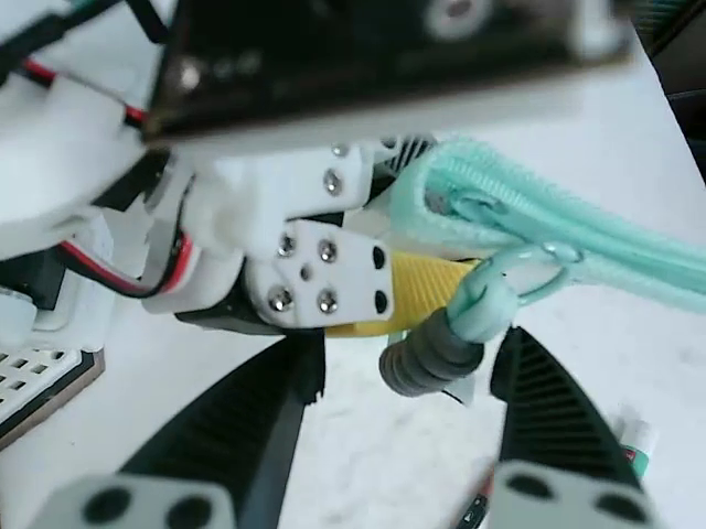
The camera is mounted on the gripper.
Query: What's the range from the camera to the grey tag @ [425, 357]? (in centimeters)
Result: Approx. 12.7cm.
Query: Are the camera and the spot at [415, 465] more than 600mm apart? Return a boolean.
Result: False
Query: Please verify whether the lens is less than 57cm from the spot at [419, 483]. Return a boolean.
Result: True
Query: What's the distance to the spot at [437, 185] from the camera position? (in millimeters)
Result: Approx. 115mm.
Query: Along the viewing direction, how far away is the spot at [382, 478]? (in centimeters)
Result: Approx. 31.1cm.
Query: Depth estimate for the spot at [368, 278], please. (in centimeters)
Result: Approx. 12.8cm.
